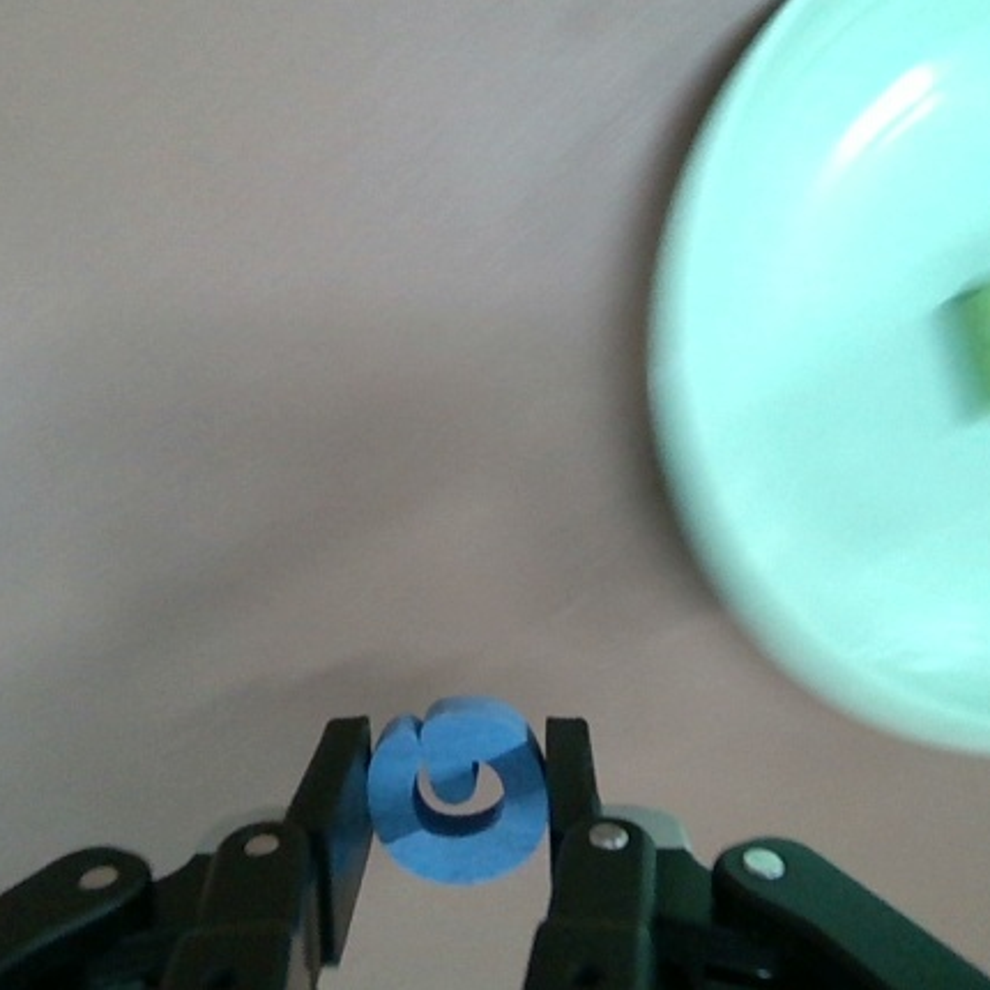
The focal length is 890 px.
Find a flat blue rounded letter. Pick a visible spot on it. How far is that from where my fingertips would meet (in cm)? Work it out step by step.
Where the fingertips would meet: at (455, 765), depth ≈ 16.4 cm
Flat blue rounded letter: at (454, 790), depth ≈ 14.1 cm
Forward = object depth − fingertip depth = 14.1 − 16.4 = -2.3 cm
Right of the fingertips ≈ 0.1 cm
Down from the fingertips ≈ -0.4 cm
Straight-line distance = √(forward² + right² + down²) = √((-2.3)² + 0.1² + (-0.4)²) = 2.3 cm
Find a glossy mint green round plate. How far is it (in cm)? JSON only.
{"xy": [857, 346], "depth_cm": 20.4}
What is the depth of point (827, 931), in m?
0.096
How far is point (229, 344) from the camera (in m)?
0.198
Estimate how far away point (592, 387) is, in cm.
20.6
